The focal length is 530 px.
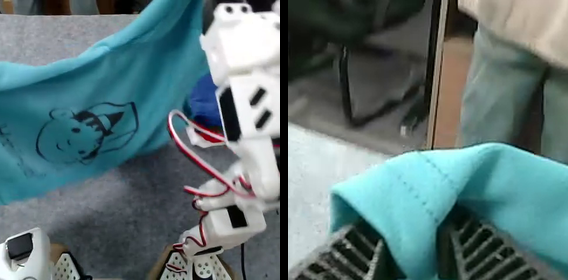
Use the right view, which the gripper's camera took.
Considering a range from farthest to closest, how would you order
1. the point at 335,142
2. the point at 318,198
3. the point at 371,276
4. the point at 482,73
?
the point at 482,73
the point at 335,142
the point at 318,198
the point at 371,276

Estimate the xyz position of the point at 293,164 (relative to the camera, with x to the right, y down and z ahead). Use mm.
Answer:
(-166, 30, 668)

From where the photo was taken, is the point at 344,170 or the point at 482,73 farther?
the point at 482,73

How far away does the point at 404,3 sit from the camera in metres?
1.965

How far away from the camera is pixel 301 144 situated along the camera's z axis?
701mm

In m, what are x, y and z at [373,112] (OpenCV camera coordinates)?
(-0.226, -0.113, 2.242)

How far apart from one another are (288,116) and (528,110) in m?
1.282

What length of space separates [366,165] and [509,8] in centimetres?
47.2

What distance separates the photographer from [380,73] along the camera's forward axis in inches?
100.52

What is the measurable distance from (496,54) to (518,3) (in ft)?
0.448

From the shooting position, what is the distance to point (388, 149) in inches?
81.65

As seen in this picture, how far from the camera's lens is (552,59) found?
98.4 cm

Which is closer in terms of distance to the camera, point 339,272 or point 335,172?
point 339,272

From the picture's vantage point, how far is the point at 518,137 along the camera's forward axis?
123.1 centimetres

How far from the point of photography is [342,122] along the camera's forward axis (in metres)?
2.199

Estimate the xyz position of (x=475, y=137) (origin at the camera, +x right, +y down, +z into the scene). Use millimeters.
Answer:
(109, -5, 1207)

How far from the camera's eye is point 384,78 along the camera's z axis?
251.2 cm

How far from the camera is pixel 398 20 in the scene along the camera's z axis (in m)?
1.994

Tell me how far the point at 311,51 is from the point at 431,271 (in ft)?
7.709

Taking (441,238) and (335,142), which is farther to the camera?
(335,142)

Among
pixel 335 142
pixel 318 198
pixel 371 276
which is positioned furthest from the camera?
pixel 335 142

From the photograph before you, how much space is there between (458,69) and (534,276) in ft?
4.132

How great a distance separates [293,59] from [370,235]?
234.5cm
